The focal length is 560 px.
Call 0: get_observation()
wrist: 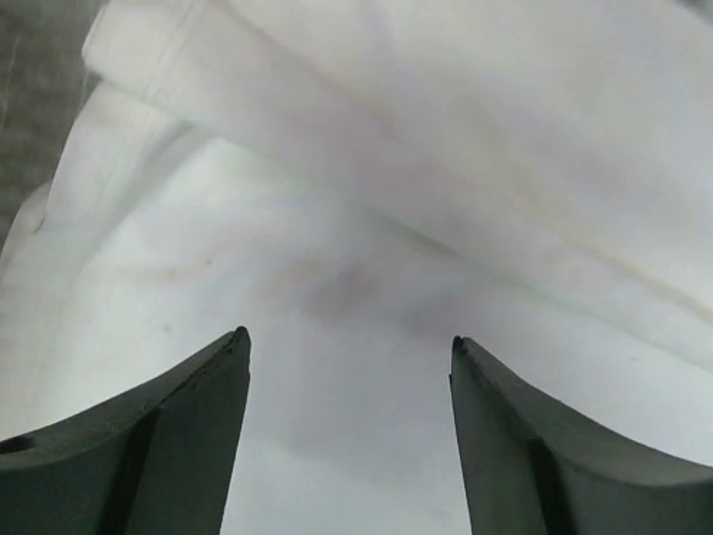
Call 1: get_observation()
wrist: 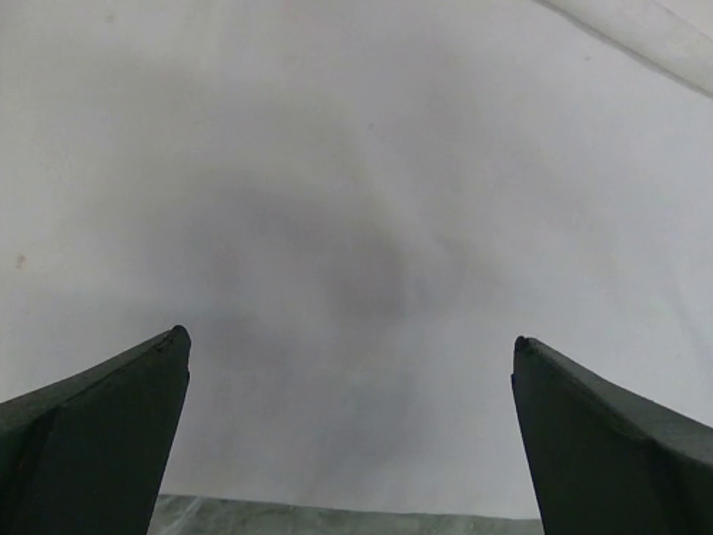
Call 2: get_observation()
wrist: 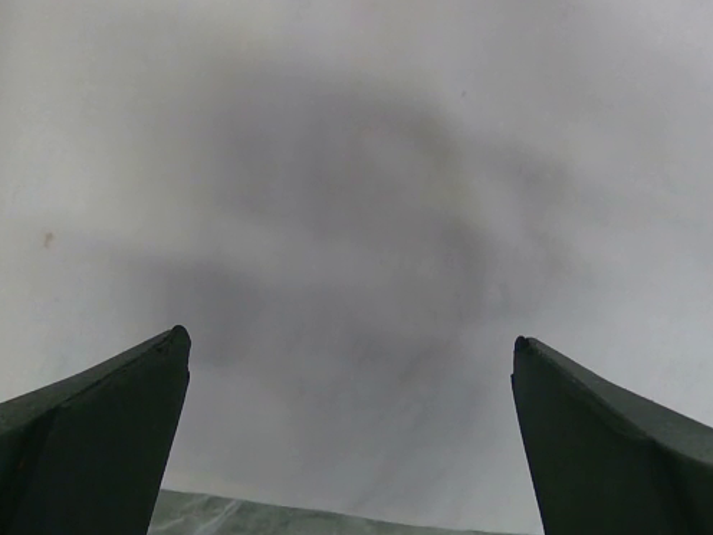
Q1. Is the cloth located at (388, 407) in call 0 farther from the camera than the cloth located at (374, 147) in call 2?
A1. Yes.

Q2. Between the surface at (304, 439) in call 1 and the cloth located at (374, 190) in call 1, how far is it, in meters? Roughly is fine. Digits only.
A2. 0.11

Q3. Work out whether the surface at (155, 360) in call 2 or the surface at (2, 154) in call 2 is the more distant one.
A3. surface at (2, 154) in call 2

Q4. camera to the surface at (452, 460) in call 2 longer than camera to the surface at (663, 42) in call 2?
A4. Yes.

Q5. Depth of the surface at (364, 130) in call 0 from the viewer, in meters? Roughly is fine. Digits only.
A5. 0.20

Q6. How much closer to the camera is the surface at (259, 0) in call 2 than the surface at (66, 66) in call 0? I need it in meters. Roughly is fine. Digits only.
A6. 0.03

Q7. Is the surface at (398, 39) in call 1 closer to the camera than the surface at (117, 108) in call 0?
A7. No.

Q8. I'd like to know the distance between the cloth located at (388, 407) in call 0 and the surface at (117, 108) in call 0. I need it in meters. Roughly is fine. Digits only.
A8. 0.15

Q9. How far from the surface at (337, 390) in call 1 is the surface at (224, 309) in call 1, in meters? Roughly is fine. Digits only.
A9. 0.06

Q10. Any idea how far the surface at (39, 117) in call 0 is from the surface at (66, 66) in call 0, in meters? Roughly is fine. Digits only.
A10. 0.02

